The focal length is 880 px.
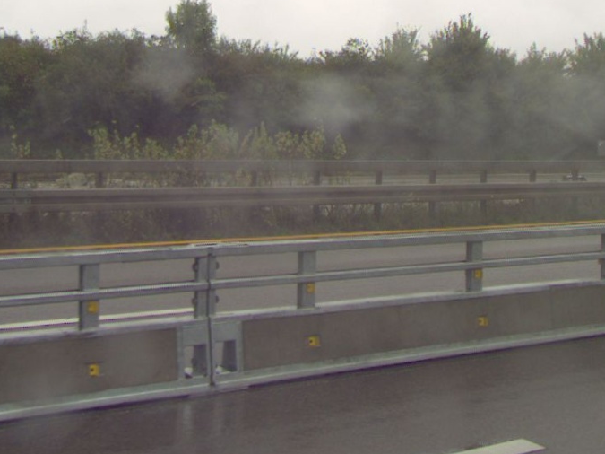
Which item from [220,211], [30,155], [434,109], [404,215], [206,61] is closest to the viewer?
[30,155]

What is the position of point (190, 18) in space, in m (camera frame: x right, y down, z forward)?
(-5.66, -10.08, 43.45)

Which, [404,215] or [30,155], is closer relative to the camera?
[30,155]

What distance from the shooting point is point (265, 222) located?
14.6 m

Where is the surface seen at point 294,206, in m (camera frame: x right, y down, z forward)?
(-0.16, -0.34, 15.26)

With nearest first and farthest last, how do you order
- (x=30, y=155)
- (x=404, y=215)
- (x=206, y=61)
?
(x=30, y=155)
(x=404, y=215)
(x=206, y=61)

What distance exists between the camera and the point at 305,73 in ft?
149

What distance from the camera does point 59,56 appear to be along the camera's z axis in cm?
811

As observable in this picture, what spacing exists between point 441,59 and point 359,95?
23.4 ft

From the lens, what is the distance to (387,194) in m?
15.8

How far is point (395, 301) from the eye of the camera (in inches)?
249

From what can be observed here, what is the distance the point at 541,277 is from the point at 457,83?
44.8m

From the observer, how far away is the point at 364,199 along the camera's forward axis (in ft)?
53.6

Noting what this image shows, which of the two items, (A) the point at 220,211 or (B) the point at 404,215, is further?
(B) the point at 404,215

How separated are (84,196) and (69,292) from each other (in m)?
0.89

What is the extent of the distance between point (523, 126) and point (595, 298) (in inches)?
1892

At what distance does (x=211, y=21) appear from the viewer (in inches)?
1732

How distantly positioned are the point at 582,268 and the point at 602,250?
217 millimetres

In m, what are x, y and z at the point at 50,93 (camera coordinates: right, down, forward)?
(-2.37, -1.19, 8.04)

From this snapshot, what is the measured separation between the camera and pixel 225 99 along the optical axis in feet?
139

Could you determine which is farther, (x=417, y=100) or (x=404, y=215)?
(x=417, y=100)

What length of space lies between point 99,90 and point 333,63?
41416mm

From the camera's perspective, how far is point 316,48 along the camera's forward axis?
52.4 metres
